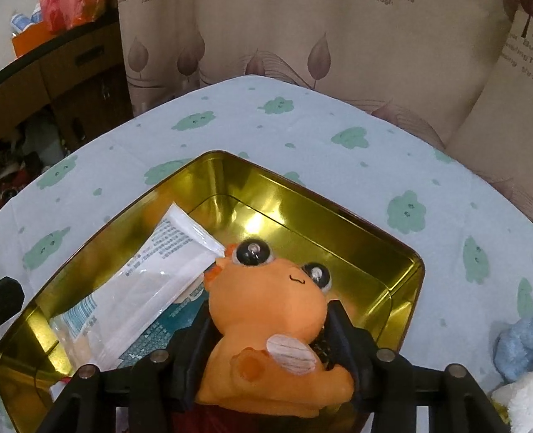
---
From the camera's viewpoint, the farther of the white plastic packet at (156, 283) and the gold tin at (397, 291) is the gold tin.
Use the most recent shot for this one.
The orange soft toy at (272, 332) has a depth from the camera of 8 cm.
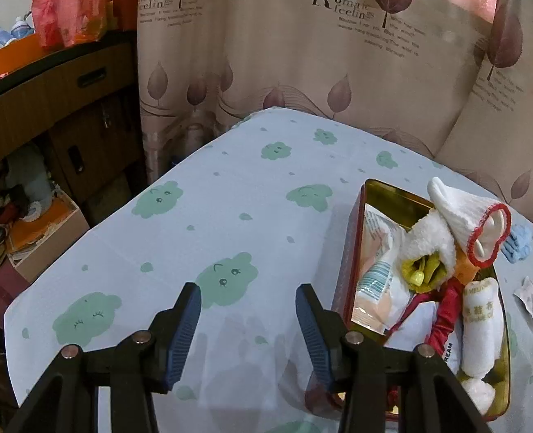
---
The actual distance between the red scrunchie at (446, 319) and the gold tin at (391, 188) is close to 16 cm.
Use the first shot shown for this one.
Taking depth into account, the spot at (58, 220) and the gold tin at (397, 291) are 30 cm apart.
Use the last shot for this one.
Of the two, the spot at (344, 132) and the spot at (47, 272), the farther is the spot at (344, 132).
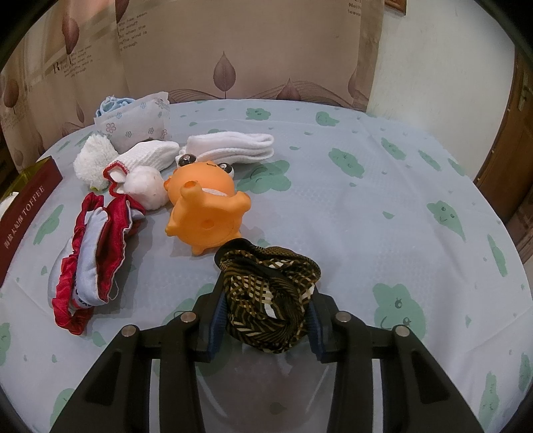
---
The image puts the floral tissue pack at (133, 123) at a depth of 18 cm.
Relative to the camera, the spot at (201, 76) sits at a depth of 35 cm.
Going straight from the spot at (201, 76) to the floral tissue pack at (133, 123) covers 27 cm.
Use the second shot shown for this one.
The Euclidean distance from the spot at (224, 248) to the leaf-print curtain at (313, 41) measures 46 cm.
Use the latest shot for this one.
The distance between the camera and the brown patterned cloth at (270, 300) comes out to 9 cm.
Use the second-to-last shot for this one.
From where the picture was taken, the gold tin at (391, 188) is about 26 cm away.
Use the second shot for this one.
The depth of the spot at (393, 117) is 45 cm.
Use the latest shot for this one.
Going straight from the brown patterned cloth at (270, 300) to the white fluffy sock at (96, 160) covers 23 cm.
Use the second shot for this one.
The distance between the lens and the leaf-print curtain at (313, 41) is 42 cm.
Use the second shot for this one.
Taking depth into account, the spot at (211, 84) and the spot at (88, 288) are 59 cm apart.
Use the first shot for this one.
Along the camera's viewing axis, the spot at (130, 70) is 48 cm out.
